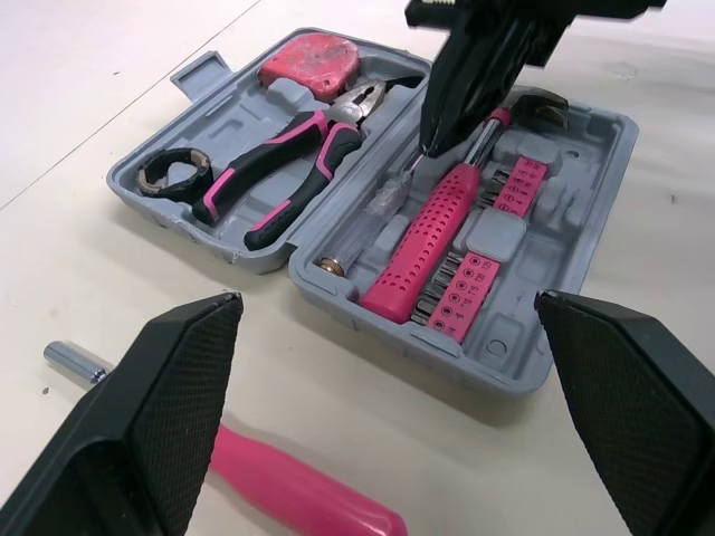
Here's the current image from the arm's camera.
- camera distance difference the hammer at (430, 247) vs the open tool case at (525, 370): 33 mm.
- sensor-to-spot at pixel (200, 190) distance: 247 mm.
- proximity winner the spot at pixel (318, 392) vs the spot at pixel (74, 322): The spot at pixel (318, 392).
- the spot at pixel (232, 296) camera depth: 98 mm.
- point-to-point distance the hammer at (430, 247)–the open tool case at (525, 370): 67 mm.
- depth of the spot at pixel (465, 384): 176 mm.
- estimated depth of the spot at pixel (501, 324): 196 mm.
